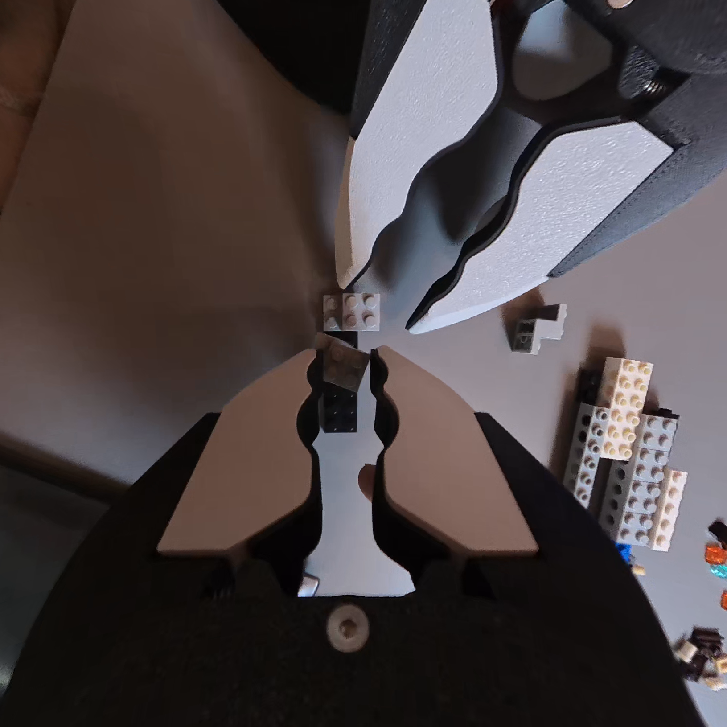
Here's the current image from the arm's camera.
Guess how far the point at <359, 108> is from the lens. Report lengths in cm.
10.5

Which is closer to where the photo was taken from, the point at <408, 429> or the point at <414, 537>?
point at <414, 537>

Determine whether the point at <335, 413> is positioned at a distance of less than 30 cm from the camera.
Yes.

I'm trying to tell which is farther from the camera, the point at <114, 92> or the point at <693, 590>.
point at <693, 590>

